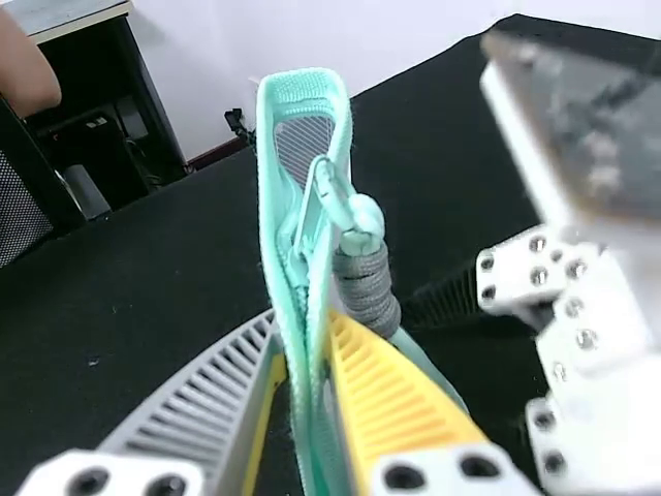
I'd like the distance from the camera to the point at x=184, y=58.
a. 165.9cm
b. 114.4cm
a
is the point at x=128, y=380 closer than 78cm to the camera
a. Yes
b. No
a
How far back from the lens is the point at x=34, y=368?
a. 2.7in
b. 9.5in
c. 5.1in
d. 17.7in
d
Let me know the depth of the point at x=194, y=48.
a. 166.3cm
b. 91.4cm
a
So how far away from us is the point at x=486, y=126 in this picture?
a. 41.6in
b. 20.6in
b
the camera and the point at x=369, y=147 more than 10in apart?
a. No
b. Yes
b
